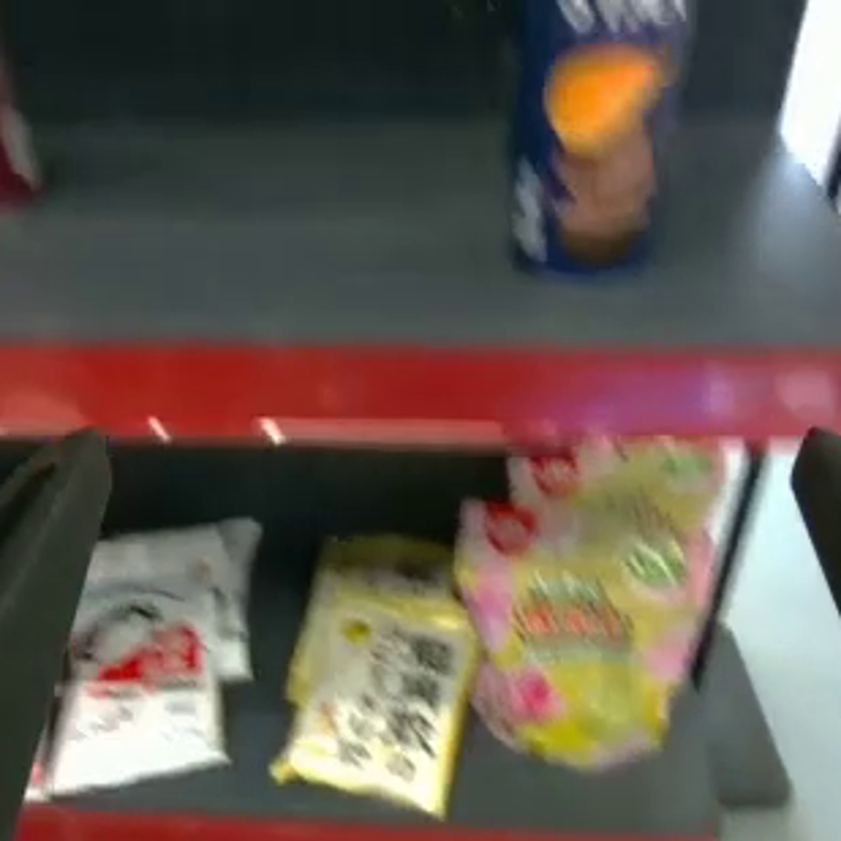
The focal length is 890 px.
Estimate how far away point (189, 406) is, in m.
0.388
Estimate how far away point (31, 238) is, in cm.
47.9
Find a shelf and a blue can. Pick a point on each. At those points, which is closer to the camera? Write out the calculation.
Shelf: pixel (191, 273), depth ≈ 43.4 cm
Blue can: pixel (600, 137), depth ≈ 36.0 cm
Compare the depths: 36.0 < 43.4
Closer: blue can
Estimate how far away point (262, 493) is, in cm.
84.6
